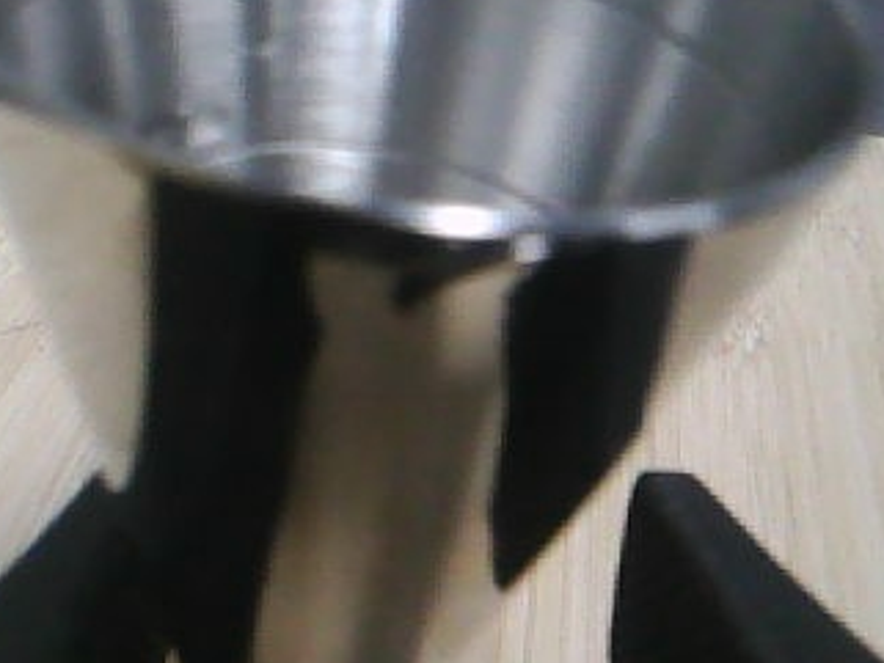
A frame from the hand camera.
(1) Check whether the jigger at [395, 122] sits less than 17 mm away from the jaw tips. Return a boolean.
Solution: false
